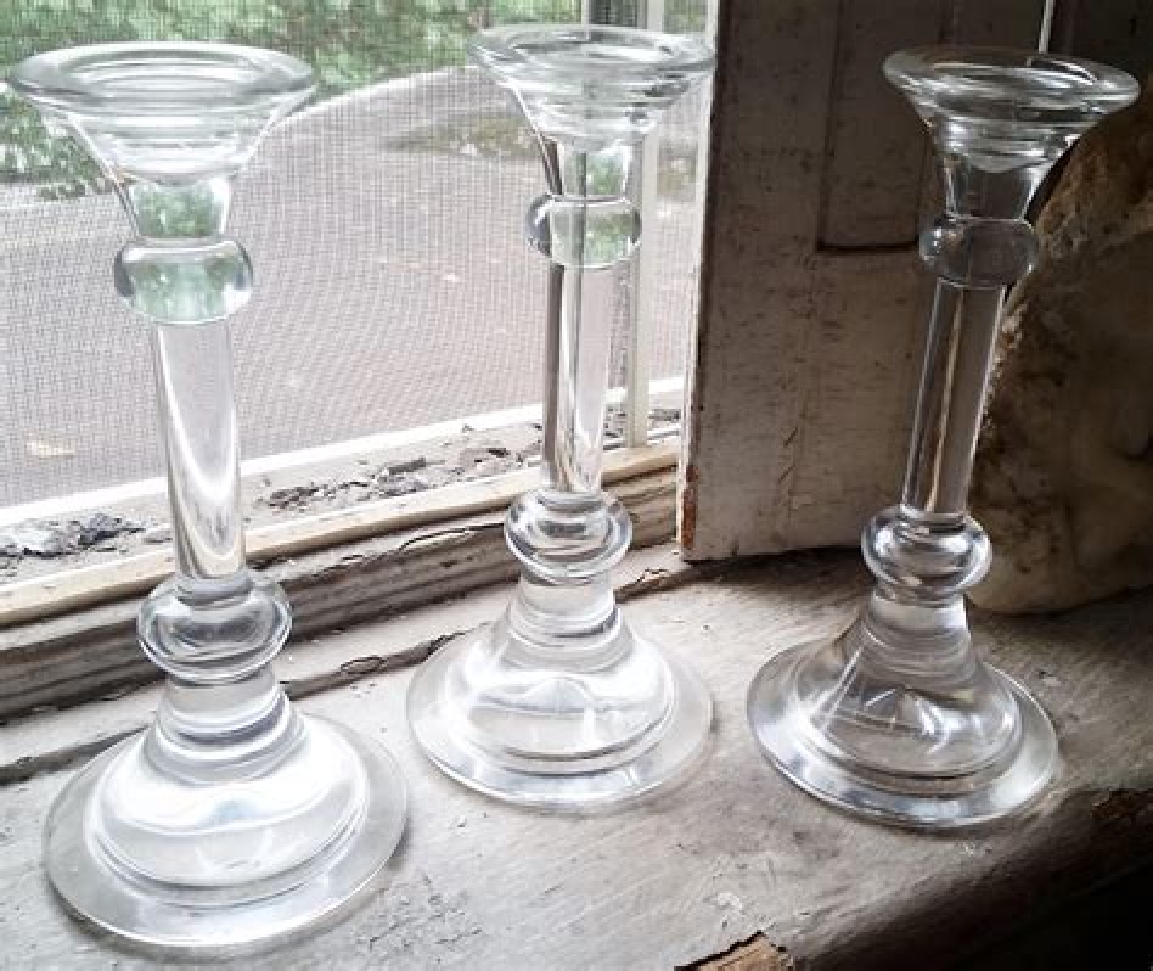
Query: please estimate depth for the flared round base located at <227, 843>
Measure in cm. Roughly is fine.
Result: roughly 58 cm
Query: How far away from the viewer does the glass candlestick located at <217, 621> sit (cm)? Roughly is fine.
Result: roughly 57 cm
